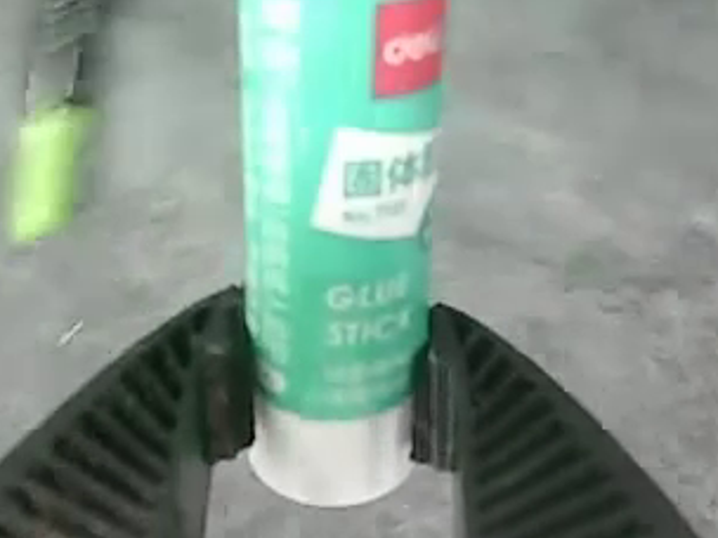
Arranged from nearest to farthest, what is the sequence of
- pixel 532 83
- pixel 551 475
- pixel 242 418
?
pixel 551 475, pixel 242 418, pixel 532 83

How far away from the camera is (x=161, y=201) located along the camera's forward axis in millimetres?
210

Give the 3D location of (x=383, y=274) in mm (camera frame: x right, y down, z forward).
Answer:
(3, 1, 115)

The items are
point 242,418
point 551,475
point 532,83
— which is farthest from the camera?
point 532,83

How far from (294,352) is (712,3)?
0.390 feet

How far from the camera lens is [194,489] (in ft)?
0.357

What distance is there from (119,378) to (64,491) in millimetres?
18

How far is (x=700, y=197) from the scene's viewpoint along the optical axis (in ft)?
0.676

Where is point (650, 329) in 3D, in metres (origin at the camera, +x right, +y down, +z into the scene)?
(0.059, 0.012, 0.215)

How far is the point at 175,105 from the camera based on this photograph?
0.204 m

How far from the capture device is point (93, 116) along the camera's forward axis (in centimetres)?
20.5

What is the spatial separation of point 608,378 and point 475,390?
0.108 metres

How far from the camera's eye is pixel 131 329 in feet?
0.721

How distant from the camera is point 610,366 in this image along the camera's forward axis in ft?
0.717

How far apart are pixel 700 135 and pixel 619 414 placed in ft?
0.198

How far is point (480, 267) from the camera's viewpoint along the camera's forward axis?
8.37 inches

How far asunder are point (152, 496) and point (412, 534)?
142 mm

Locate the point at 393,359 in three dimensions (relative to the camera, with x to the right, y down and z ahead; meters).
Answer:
(0.004, 0.010, 0.123)

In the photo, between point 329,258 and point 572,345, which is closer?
point 329,258

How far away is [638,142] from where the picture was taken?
203 millimetres

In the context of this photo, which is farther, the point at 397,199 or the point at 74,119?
the point at 74,119

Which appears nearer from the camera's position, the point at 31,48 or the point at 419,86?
the point at 419,86

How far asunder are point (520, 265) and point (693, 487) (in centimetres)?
6.2
